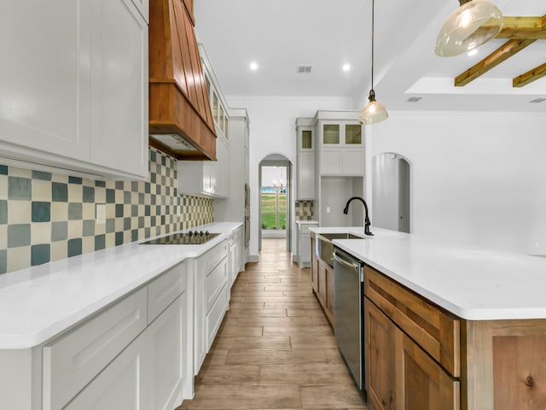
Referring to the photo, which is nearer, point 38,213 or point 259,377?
point 38,213

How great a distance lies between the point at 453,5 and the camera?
252 cm

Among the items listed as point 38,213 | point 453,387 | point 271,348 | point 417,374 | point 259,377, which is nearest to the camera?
point 453,387

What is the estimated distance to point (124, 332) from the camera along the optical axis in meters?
0.92

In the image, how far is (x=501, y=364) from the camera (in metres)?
0.75

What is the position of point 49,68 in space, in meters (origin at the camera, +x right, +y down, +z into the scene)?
(-0.74, -0.45, 0.85)

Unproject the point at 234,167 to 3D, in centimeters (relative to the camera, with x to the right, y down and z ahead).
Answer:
(-68, -65, 452)

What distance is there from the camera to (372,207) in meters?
5.49

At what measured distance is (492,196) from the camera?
541cm

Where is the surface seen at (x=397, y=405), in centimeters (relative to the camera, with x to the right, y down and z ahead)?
(53, 85, 109)

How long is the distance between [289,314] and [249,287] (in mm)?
1052

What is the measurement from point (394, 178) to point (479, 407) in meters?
6.29

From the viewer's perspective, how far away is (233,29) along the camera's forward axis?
132 inches

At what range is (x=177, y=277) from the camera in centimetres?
144

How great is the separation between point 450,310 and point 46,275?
1.45 meters

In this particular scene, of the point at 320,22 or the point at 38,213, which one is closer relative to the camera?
the point at 38,213

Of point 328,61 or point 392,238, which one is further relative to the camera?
point 328,61

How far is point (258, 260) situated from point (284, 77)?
12.0ft

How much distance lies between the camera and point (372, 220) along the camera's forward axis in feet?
19.4

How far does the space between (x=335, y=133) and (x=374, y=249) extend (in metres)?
3.75

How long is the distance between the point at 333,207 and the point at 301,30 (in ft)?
10.7

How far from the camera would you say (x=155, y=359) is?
1.18 m

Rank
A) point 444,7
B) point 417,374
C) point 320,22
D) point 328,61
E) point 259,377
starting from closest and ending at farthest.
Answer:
point 417,374
point 259,377
point 444,7
point 320,22
point 328,61
